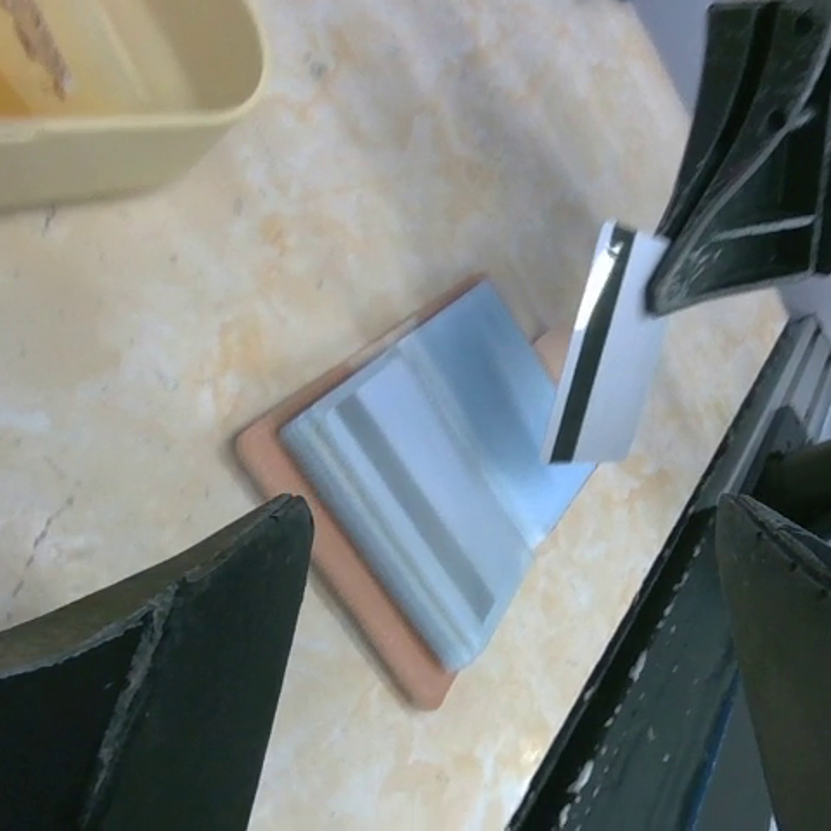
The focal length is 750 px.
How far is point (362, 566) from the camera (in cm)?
22.8
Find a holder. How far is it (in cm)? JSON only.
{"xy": [423, 470], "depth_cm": 24.9}
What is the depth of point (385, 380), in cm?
25.0
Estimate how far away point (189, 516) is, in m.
0.200
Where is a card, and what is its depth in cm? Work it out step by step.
Location: (605, 347)
Opposite edges: (582, 463), (647, 233)
Size in the image = sqrt((647 - 582)^2 + (463 - 233)^2) = 239 px
Physical size: about 8.6 cm
Depth = focal length * physical size / size in the image = 750 * 8.6 / 239 = 27.0 cm
